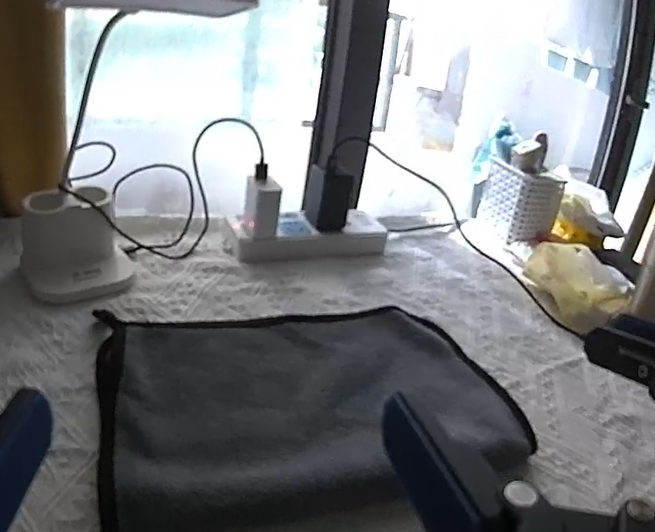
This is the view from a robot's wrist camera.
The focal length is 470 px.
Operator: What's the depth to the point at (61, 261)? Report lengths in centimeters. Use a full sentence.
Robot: The point at (61, 261) lies at roughly 39.0 centimeters from the camera.
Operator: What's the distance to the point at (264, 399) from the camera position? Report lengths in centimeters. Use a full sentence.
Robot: The point at (264, 399) has a depth from the camera of 32.0 centimeters.
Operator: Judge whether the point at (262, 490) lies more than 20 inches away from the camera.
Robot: no
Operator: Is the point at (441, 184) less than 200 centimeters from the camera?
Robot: yes
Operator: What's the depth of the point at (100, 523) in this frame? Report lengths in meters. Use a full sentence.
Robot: The z-distance from the camera to the point at (100, 523) is 0.204 meters.
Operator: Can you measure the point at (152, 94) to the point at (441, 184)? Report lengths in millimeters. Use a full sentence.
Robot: Taking depth into account, the point at (152, 94) and the point at (441, 184) are 562 millimeters apart.
